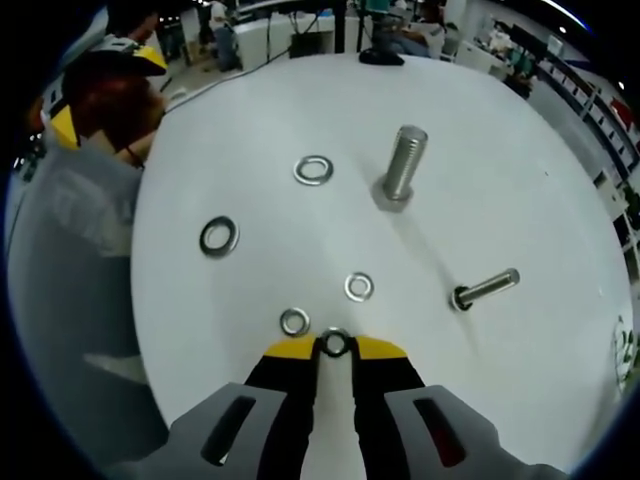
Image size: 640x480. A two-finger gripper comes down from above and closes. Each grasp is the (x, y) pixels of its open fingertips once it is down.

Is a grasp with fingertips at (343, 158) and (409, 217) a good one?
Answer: No

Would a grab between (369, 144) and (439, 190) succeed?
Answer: Yes

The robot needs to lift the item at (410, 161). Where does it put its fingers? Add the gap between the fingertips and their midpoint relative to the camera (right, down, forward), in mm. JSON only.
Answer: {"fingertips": [[375, 157], [428, 179]], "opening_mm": 40, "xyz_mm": [51, -53, 132]}

